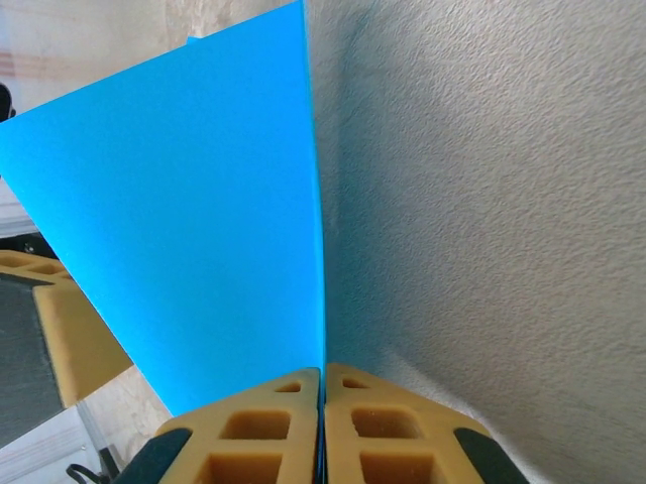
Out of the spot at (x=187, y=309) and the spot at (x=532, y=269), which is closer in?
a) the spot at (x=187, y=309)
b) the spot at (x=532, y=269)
b
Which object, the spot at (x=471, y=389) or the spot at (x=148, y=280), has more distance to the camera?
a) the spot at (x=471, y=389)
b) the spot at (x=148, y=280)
b
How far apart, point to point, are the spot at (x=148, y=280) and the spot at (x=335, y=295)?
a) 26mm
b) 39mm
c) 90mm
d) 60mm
d
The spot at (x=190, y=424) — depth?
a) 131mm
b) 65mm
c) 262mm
b
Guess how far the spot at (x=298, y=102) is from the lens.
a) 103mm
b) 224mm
a
